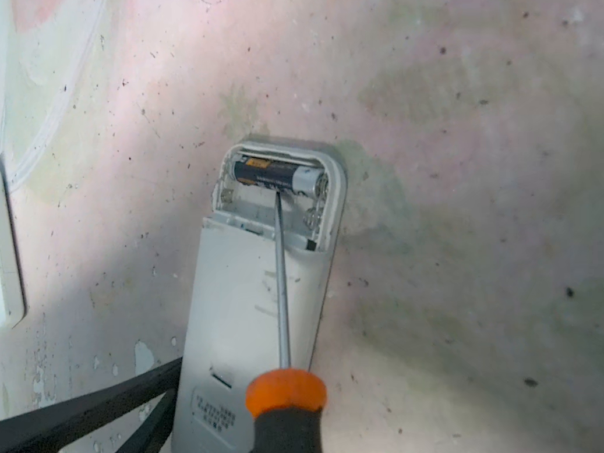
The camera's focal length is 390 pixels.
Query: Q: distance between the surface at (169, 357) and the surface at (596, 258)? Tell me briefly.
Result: Looks like 17.7 centimetres.
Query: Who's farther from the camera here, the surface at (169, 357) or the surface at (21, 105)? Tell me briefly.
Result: The surface at (21, 105), by depth.
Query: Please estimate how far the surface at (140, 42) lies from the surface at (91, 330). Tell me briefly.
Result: Straight line: 16.5 centimetres.
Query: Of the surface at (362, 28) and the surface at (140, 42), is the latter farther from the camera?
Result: Yes
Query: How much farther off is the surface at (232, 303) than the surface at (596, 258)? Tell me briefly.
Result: The gap is 4.3 centimetres.
